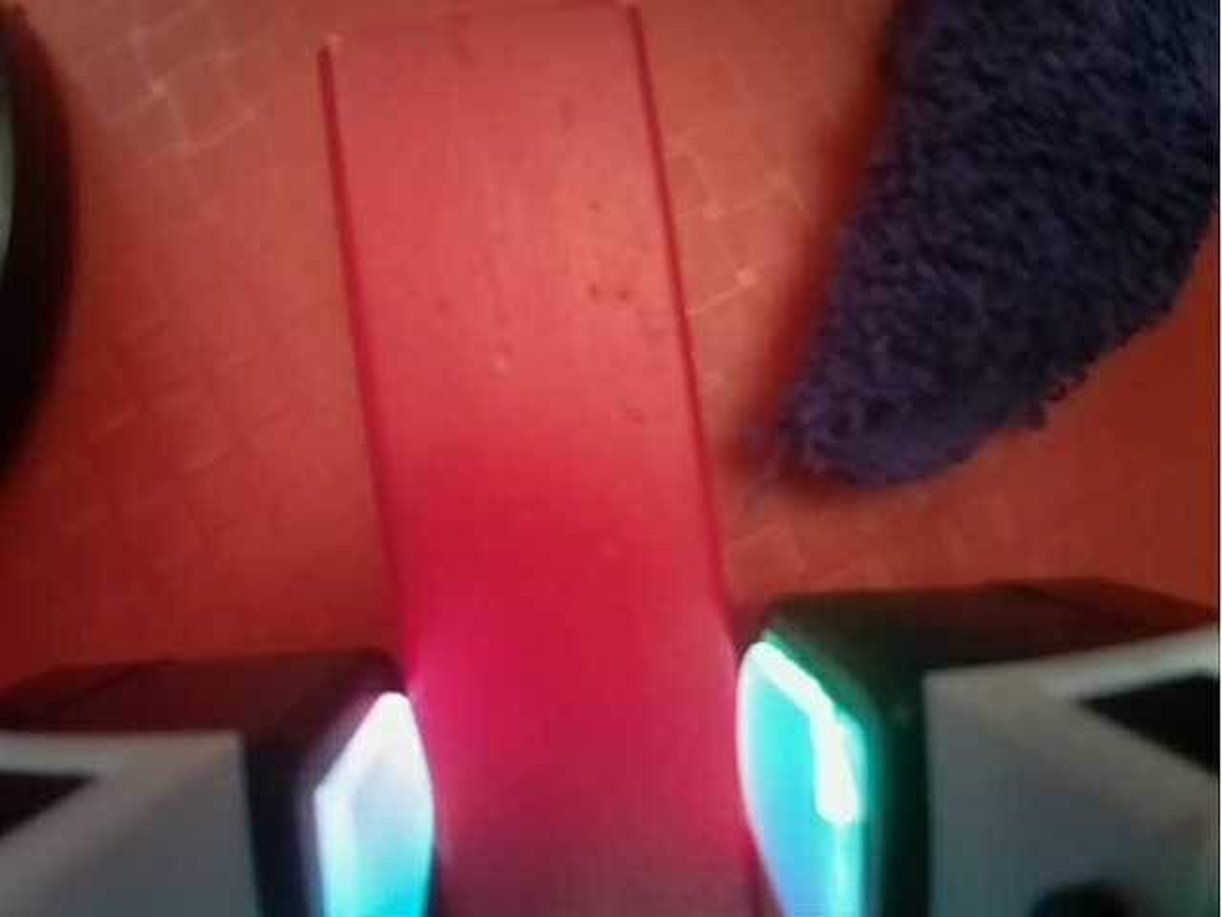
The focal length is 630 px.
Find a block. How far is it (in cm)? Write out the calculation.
Location: (524, 438)
Edges: (380, 499), (702, 453)
Apparent size = √((702 − 380)² + (499 − 453)²) = 325 px
Actual size ≈ 3.2 cm
Depth = focal length × actual size ÷ apparent size = 630 × 3.2 ÷ 325 = 6.2 cm
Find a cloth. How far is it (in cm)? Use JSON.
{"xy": [1011, 249], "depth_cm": 5.3}
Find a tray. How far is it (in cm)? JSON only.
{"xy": [170, 478], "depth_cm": 6.5}
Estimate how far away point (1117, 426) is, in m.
0.070
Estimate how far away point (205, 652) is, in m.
0.065
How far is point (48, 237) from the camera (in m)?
0.062
